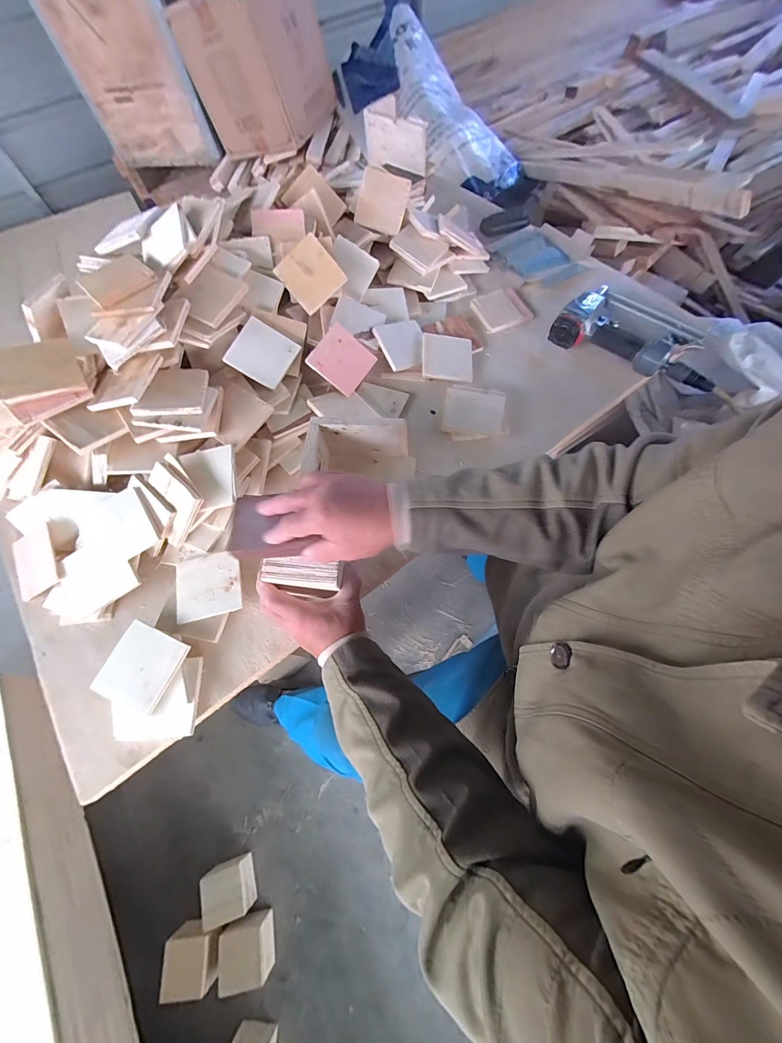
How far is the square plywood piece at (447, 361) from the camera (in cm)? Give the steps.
Edges: (421, 358), (472, 358)
Real size ≈ 9.5 cm
Size in the image = 472 - 421 = 51 px
Focal length ≈ 350 px
Distance = focal length · real size / size in the image = 350 · 9.5 / 51 = 65.2 cm
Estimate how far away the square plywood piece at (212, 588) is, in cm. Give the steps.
Edges: (208, 554), (207, 619)
Real size ≈ 9.5 cm
Size in the image = √((208 - 207)² + (619 - 554)²) = 65 px
Distance = focal length · real size / size in the image = 350 · 9.5 / 65 = 51.2 cm
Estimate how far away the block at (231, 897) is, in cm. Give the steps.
Edges: (250, 853), (205, 932)
Real size ≈ 21.8 cm
Size in the image = √((250 - 205)² + (932 - 853)²) = 91 px
Distance = focal length · real size / size in the image = 350 · 21.8 / 91 = 83.8 cm
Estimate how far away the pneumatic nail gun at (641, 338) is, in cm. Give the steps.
Edges: (549, 328), (715, 384)
Real size ≈ 31.7 cm
Size in the image = √((715 - 549)² + (384 - 328)²) = 175 px
Distance = focal length · real size / size in the image = 350 · 31.7 / 175 = 63.4 cm
